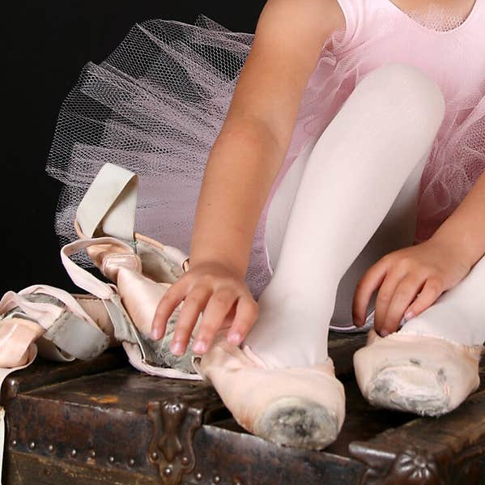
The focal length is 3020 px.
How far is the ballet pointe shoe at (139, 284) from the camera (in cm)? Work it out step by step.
Edge pixels: (88, 186), (201, 378)
Physical span parallel to the image plane ≈ 18.4 cm
Span in pixels = √((201 − 88)² + (378 − 186)²) = 223 px
Distance from the camera = focal length × physical span / span in pixels = 3020 × 18.4 / 223 = 249.2 cm
